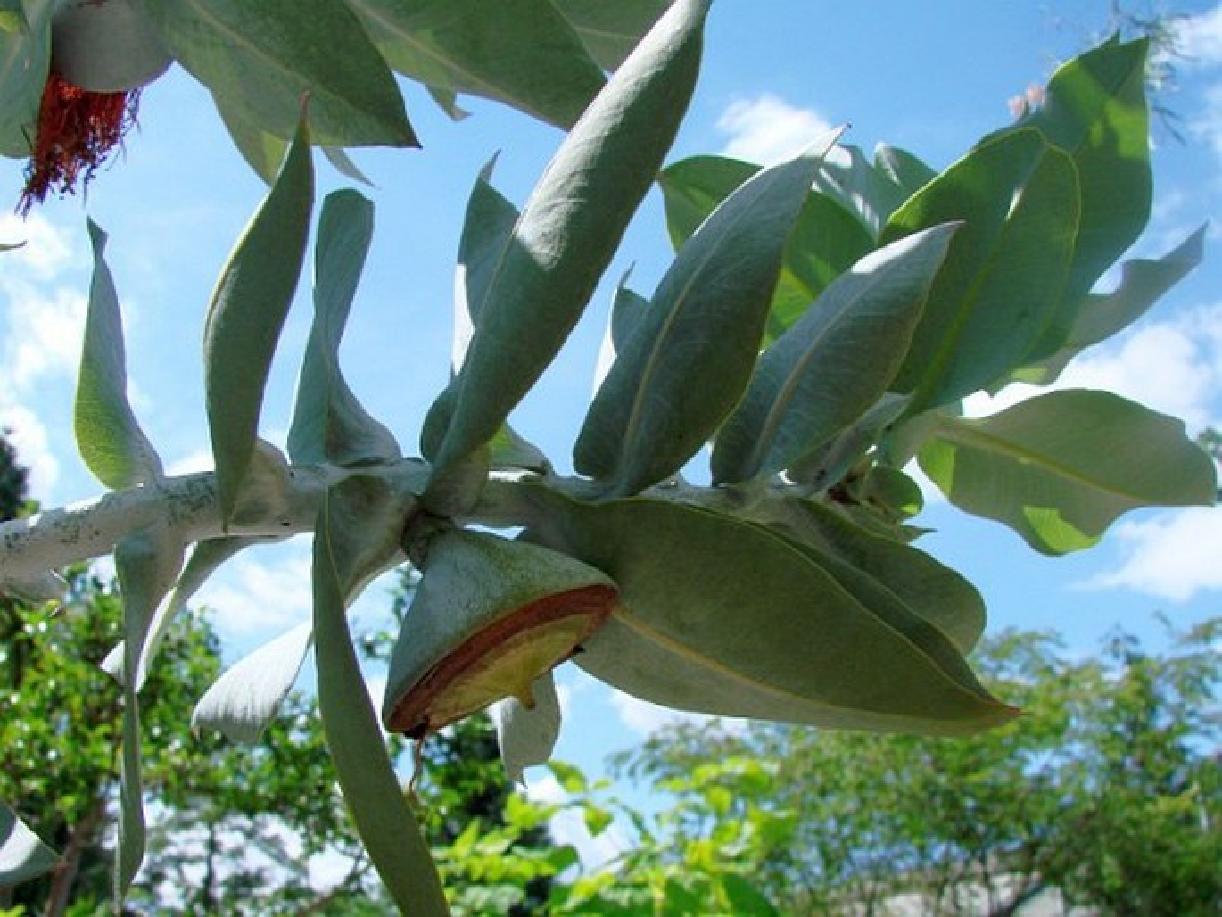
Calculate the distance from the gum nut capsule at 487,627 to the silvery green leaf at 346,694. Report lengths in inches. 1.5 in.
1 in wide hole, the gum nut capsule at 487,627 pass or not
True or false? False.
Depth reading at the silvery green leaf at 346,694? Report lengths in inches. 20.7 in.
